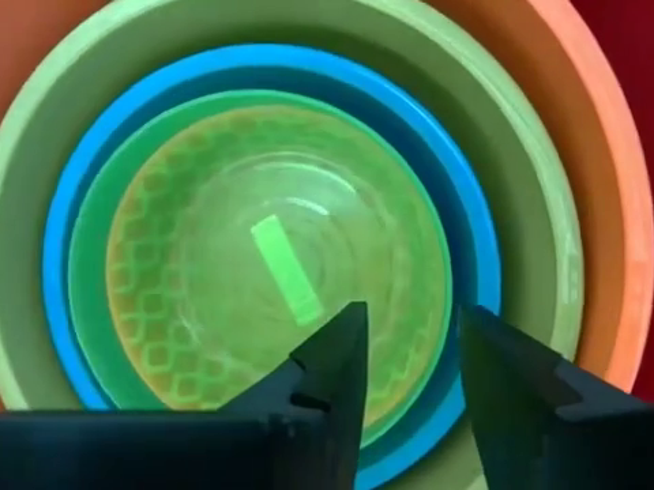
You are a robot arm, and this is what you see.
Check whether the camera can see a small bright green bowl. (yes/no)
Yes
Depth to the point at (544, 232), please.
Around 11.8 cm
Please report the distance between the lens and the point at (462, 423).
Around 13.1 cm
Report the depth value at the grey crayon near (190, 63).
Grey crayon not found
